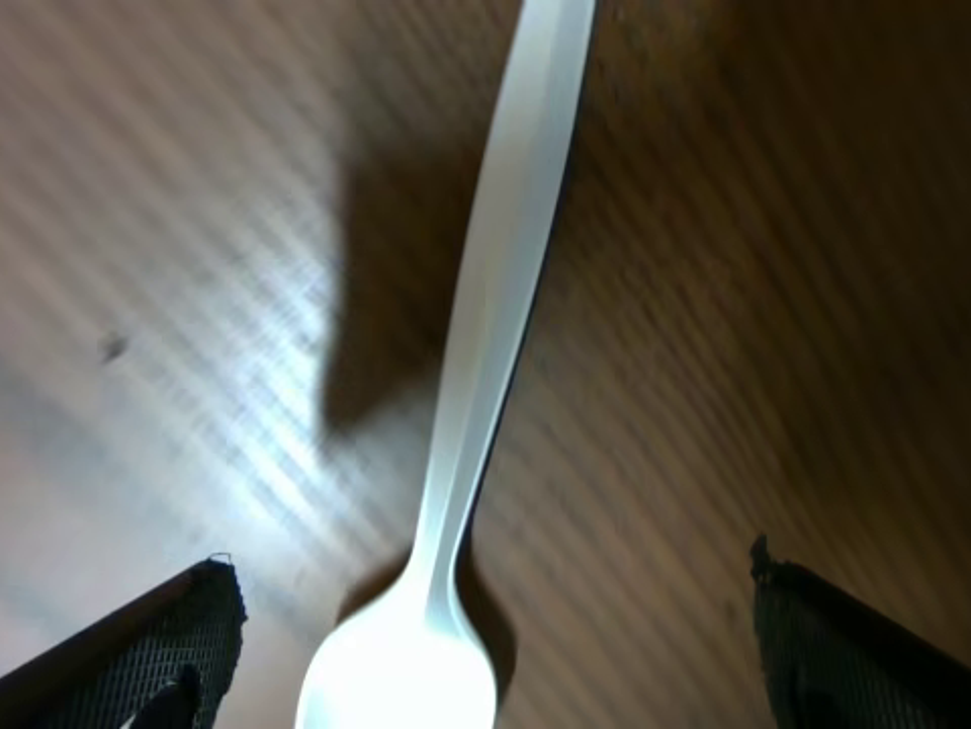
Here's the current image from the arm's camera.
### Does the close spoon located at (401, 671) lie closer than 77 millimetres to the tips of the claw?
yes

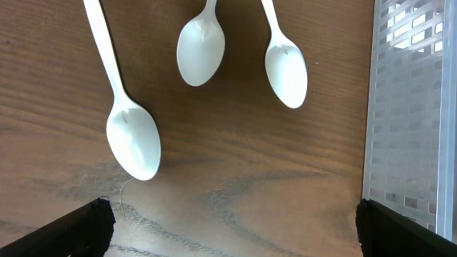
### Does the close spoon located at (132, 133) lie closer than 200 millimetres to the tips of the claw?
yes

